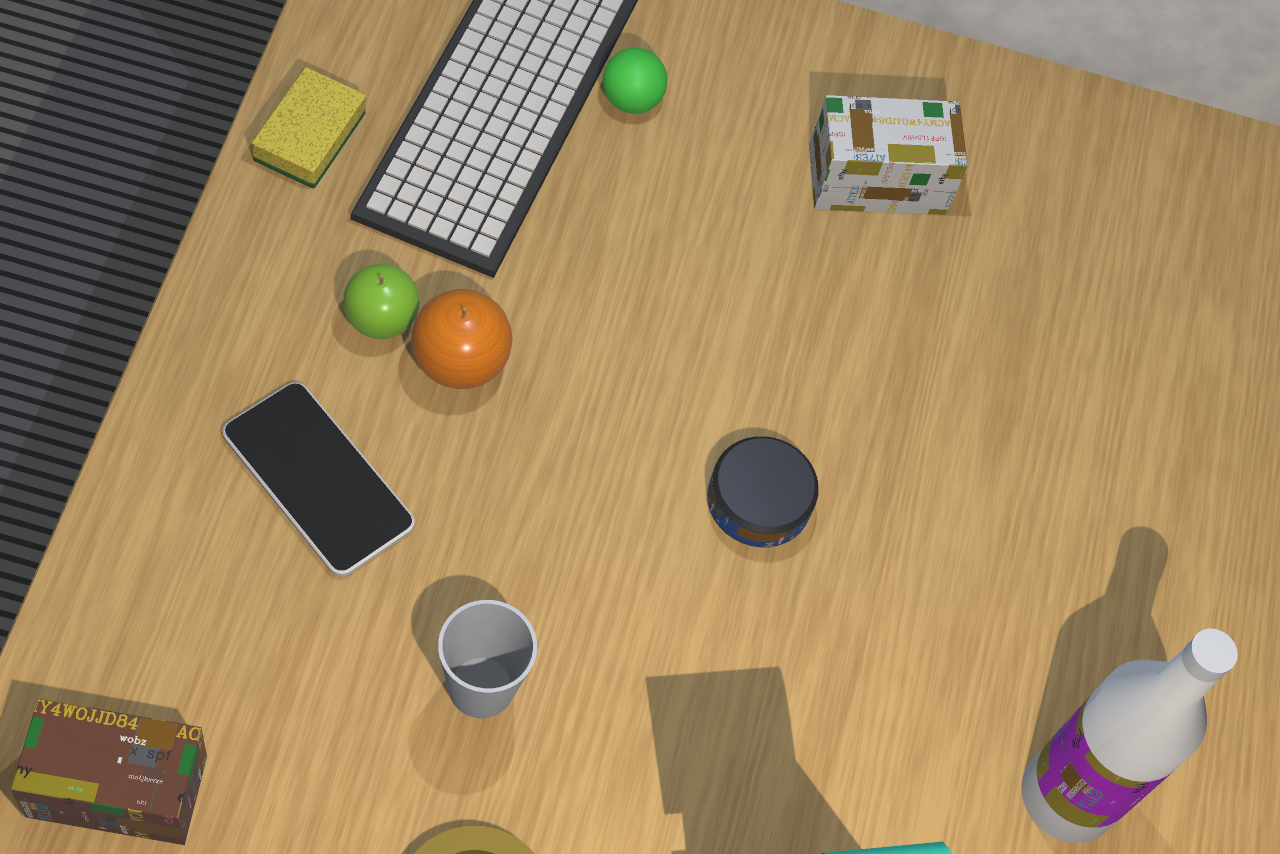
The vector from the keyboard at pixel (490, 126) to the surface at (857, 640) has a length of 0.5 metres.
The vector from the bottle at pixel (1124, 740) to the surface at (207, 794) has a length of 0.6 metres.
The vector from the sponge at pixel (308, 127) to the box at pixel (110, 771) has a length of 0.6 metres.
